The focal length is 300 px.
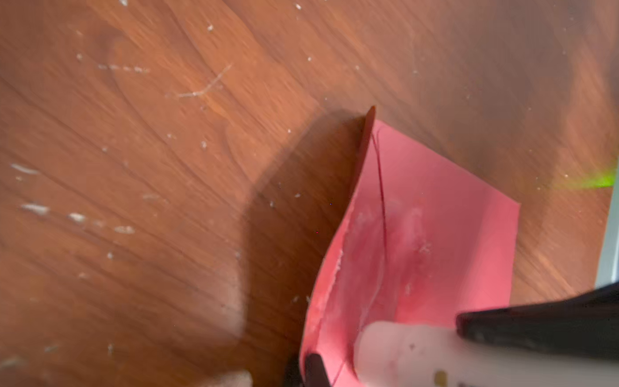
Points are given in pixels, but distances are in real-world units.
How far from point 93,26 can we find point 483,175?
0.17m

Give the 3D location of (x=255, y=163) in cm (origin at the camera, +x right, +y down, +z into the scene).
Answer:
(-1.8, -0.9, 9.7)

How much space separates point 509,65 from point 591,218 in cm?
12.7

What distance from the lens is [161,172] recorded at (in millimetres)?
85

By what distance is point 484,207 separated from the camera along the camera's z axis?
15.3 cm

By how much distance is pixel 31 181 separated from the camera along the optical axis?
0.235ft

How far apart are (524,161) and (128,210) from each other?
0.656 feet

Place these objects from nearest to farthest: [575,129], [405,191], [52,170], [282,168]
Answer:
[52,170], [282,168], [405,191], [575,129]

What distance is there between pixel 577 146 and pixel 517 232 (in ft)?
0.32

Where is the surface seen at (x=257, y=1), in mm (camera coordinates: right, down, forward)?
(-18, -61, 102)

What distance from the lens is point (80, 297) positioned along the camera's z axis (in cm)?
7.4

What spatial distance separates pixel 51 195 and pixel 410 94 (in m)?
0.13

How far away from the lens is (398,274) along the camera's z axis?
0.390 ft

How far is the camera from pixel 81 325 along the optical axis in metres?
0.07

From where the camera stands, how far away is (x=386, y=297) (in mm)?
115

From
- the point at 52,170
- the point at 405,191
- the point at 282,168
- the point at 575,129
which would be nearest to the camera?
the point at 52,170

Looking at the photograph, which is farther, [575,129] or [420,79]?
[575,129]

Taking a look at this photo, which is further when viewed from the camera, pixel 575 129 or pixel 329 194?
pixel 575 129

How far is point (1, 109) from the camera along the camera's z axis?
70 mm

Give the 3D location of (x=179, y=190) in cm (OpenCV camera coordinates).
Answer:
(-3.8, -0.1, 8.6)

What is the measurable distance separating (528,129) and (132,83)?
205mm

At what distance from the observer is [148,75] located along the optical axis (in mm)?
85

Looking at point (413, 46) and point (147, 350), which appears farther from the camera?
point (413, 46)
